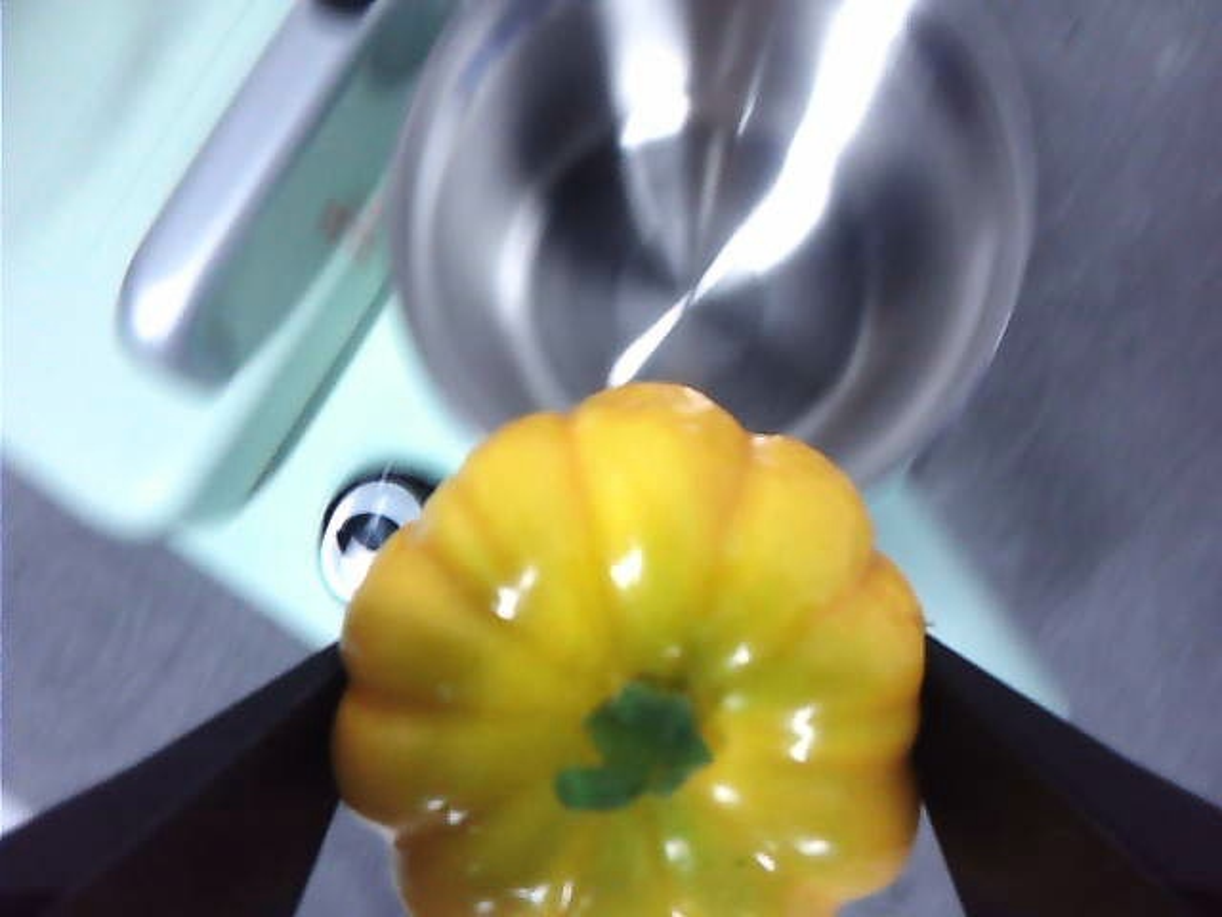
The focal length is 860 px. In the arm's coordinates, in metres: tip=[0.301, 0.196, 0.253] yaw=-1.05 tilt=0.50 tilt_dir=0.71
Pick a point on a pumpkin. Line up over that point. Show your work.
Pumpkin: pixel (631, 661)
Where the gripper would land: (633, 662)
Gap right in the picture ~ 0.002 m
Gap up in the picture ~ 0.003 m
Picture right, in the arm's axes = (cos(yaw), sin(yaw)) = (cos(-1.05), sin(-1.05)) = (0.498, -0.867)
Picture up, in the arm's axes = (-sin(yaw), cos(yaw)) = (0.867, 0.498)
Move = gap right * picture right + gap up * picture up = 0.002 * (0.498, -0.867) + 0.003 * (0.867, 0.498) = (0.004, 0.000) m
Target = tip + move = (0.301, 0.196) + (0.004, 0.000) = (0.305, 0.196) m
Length of the move = sqrt(0.004**2 + 0.000**2) = 0.004 m
Lined up to begin with (within 0.02 m)? 0.004 < 0.02, so yes
